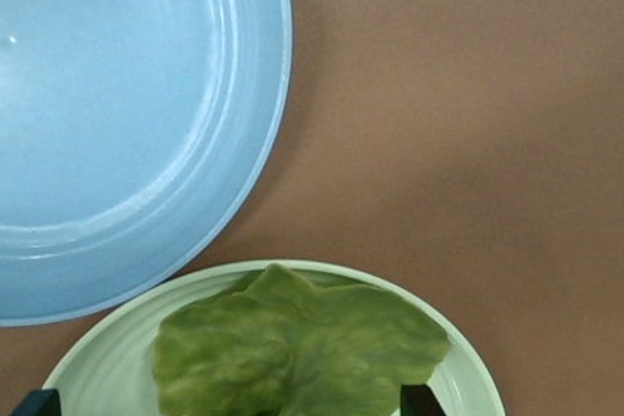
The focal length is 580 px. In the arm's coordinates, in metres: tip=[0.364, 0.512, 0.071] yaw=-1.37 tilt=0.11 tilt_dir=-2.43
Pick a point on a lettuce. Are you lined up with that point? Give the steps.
Lettuce: at (290, 384)
Going straight down, the gripper lands at: (232, 303)
Offset right in the image ≈ 0.022 m
Offset up in the image ≈ -0.035 m
Image right, in the arm's axes = (cos(yaw), sin(yaw)) = (cos(-1.37), sin(-1.37)) = (0.199, -0.980)
Image up, in the arm's axes = (-sin(yaw), cos(yaw)) = (0.980, 0.199)
Move = offset right · image right + offset up · image up = 0.022 · (0.199, -0.980) + (-0.035) · (0.980, 0.199) = (-0.030, -0.029) m
Target = tip + move = (0.364, 0.512) + (-0.030, -0.029) = (0.334, 0.483) m
Length of the move = √((-0.030)² + (-0.029)²) = 0.042 m
Lined up (within 0.02 m)? 0.042 ≥ 0.02, so no
